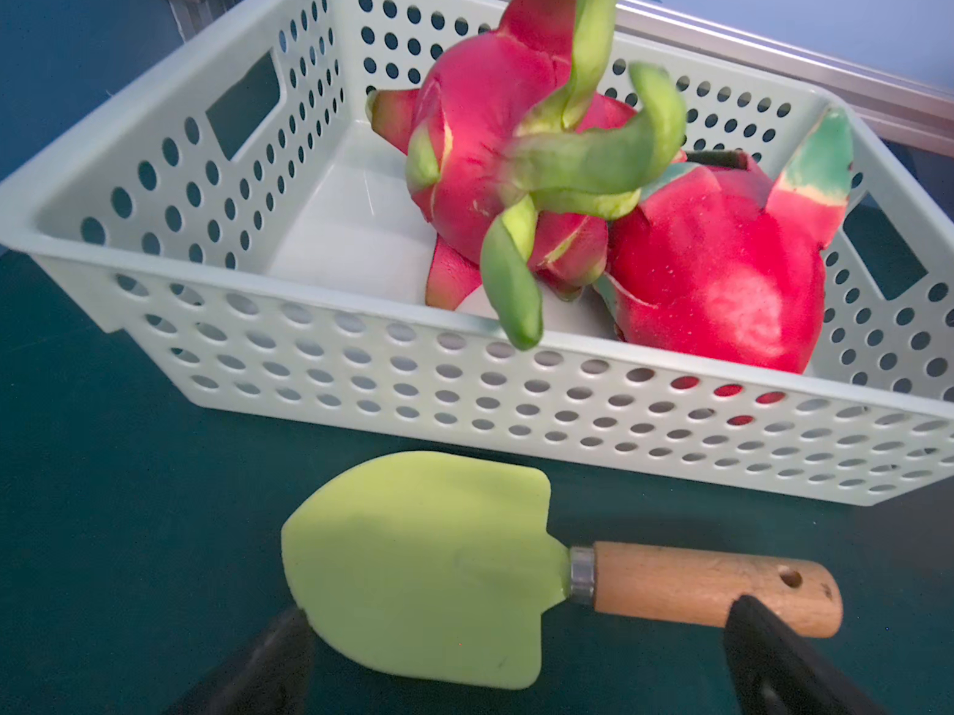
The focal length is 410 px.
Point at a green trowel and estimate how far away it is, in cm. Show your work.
Position in the image: (429, 570)
Edges: (282, 541), (834, 632)
Span in the image = sqrt((834 - 282)**2 + (632 - 541)**2) = 559 px
True span ~ 18.6 cm
Distance from the camera = focal length * true span / span in the image = 410 * 18.6 / 559 = 13.6 cm
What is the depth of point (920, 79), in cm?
29.7
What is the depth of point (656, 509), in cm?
17.4
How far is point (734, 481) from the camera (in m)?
0.174
